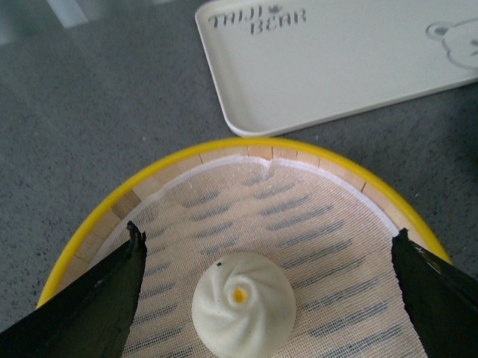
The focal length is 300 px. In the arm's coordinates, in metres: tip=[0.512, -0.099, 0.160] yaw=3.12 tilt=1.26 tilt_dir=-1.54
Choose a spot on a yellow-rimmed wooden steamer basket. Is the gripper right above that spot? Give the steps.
Yellow-rimmed wooden steamer basket: pixel (113, 216)
Where the gripper would land: (276, 310)
Error right in the picture: about -0.102 m
Error up in the picture: about 0.063 m
Picture right, in the arm's axes = (cos(yaw), sin(yaw)) = (cos(3.12), sin(3.12)) = (-1.000, 0.022)
Picture up, in the arm's axes = (-sin(yaw), cos(yaw)) = (-0.022, -1.000)
Move = error right * picture right + error up * picture up = -0.102 * (-1.000, 0.022) + 0.063 * (-0.022, -1.000) = (0.101, -0.065) m
Goal = tip + move = (0.512, -0.099) + (0.101, -0.065) = (0.613, -0.164) m
Distance to move = sqrt(0.101^2 + (-0.065)^2) = 0.120 m
Lined up (within 0.02 m)? 0.120 >= 0.02, so no
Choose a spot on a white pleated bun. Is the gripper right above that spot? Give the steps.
White pleated bun: pixel (240, 303)
Where the gripper would land: (276, 310)
Error right in the picture: about -0.017 m
Error up in the picture: about 0.003 m
Picture right, in the arm's axes = (cos(yaw), sin(yaw)) = (cos(3.12), sin(3.12)) = (-1.000, 0.022)
Picture up, in the arm's axes = (-sin(yaw), cos(yaw)) = (-0.022, -1.000)
Move = error right * picture right + error up * picture up = -0.017 * (-1.000, 0.022) + 0.003 * (-0.022, -1.000) = (0.017, -0.003) m
Goal = tip + move = (0.512, -0.099) + (0.017, -0.003) = (0.529, -0.102) m
Distance to move = sqrt(0.017^2 + (-0.003)^2) = 0.017 m
Lined up (within 0.02 m)? 0.017 < 0.02, so yes
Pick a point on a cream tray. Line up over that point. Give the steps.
Cream tray: pixel (351, 67)
Where the gripper would land: (276, 310)
Error right in the picture: about 0.105 m
Error up in the picture: about 0.269 m
Picture right, in the arm's axes = (cos(yaw), sin(yaw)) = (cos(3.12), sin(3.12)) = (-1.000, 0.022)
Picture up, in the arm's axes = (-sin(yaw), cos(yaw)) = (-0.022, -1.000)
Move = error right * picture right + error up * picture up = 0.105 * (-1.000, 0.022) + 0.269 * (-0.022, -1.000) = (-0.111, -0.267) m
Goal = tip + move = (0.512, -0.099) + (-0.111, -0.267) = (0.401, -0.366) m
Distance to move = sqrt((-0.111)^2 + (-0.267)^2) = 0.289 m
Lined up to begin with (within 0.02 m)? 0.289 >= 0.02, so no
